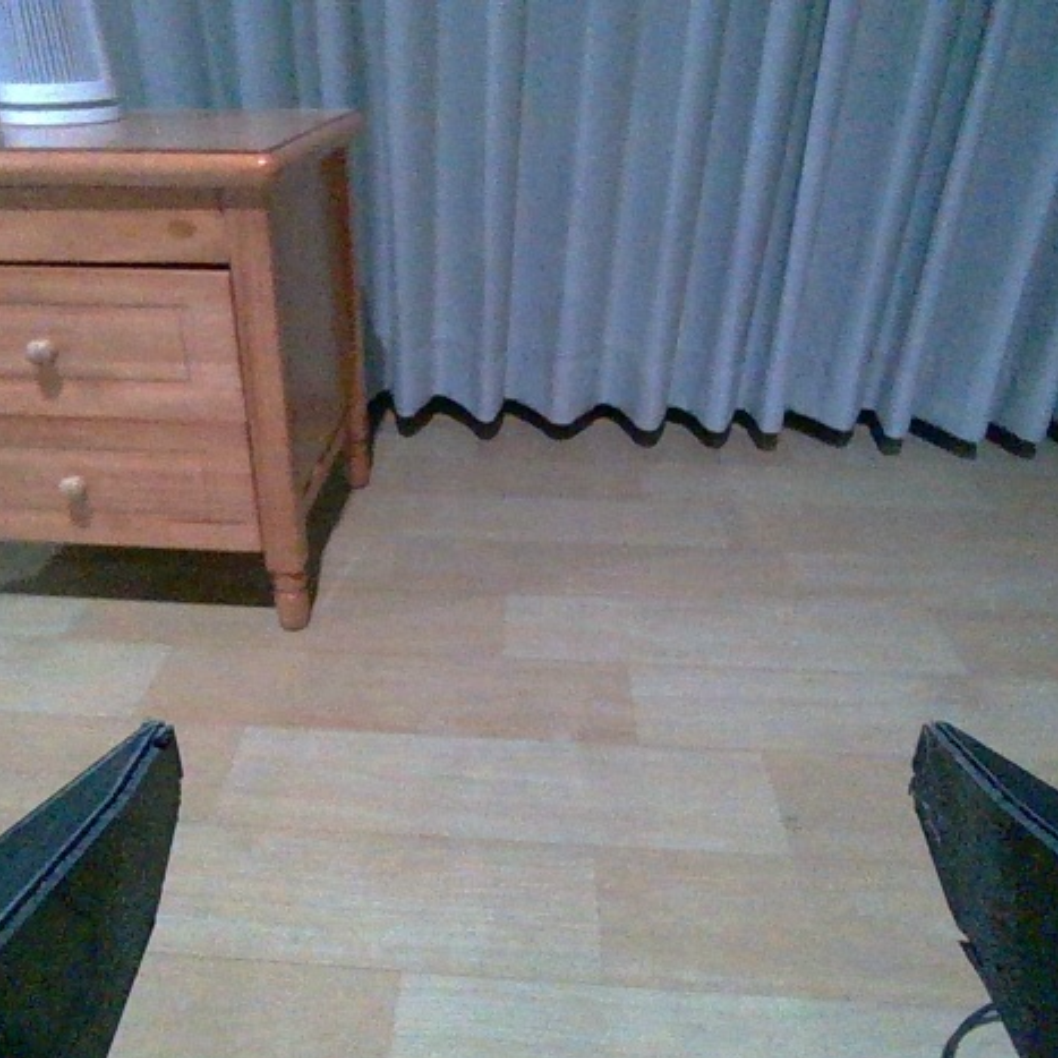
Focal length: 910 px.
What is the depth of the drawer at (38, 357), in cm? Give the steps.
Physical size ~ 14.0 cm
Opposite edges: (37, 413), (41, 268)
Apparent size = sqrt((41 - 37)**2 + (413 - 268)**2) = 145 px
Depth = focal length * physical size / apparent size = 910 * 14.0 / 145 = 87.9 cm
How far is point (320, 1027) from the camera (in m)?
0.62
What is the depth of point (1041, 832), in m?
0.08
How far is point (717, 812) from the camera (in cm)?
80.1
